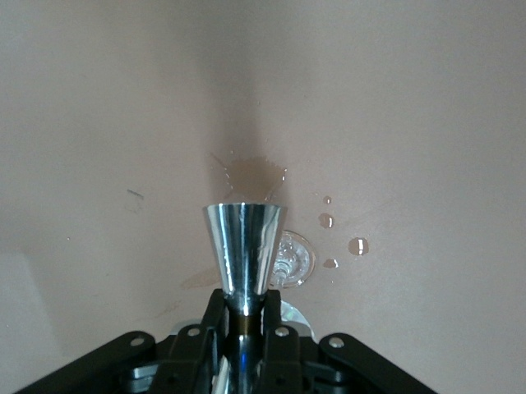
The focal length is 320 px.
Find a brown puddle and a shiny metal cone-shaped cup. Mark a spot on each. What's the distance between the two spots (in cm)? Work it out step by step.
Brown puddle: at (255, 178), depth ≈ 32.4 cm
Shiny metal cone-shaped cup: at (245, 230), depth ≈ 13.3 cm
Difference across the image ≈ 3.5 cm
Depth difference = 32.4 - 13.3 = 19.1 cm
Straight-line distance = √(difference across the image² + depth difference²) = √(3.5² + 19.1²) = 19.4 cm
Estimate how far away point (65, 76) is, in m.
0.320
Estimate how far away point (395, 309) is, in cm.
34.7
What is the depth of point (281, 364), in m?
0.093
